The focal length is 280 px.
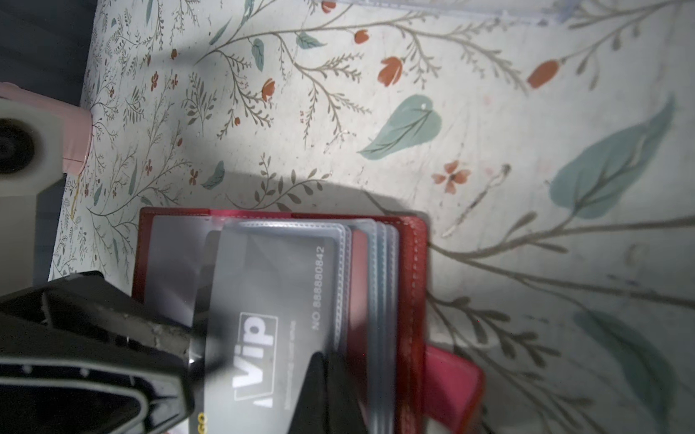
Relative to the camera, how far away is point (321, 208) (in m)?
0.132

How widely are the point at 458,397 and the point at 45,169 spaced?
0.167 m

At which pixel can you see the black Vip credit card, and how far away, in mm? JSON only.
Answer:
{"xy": [255, 337], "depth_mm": 101}

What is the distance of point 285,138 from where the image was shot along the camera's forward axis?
14.9cm

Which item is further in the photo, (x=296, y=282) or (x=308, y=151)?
(x=308, y=151)

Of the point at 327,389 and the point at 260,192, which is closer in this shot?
the point at 327,389

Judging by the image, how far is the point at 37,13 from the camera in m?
0.390

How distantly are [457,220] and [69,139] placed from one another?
47.7cm

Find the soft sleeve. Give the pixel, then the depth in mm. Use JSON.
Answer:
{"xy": [359, 242], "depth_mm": 95}

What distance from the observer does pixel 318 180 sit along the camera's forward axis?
134mm

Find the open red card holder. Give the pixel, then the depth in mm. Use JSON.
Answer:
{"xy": [413, 294], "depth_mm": 97}

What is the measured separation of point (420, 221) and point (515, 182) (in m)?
0.031

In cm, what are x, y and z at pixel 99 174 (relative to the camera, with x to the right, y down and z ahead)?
(-30.6, -4.9, 32.6)

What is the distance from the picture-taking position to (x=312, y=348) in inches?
3.69

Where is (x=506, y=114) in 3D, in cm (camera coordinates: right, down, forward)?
(5.1, -3.1, 9.3)

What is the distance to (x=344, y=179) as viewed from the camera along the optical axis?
0.126 m

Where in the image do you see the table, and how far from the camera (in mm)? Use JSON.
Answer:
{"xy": [506, 139], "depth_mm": 93}

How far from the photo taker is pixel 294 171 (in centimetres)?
14.4

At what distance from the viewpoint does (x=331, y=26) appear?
137 mm

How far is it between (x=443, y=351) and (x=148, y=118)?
304 millimetres
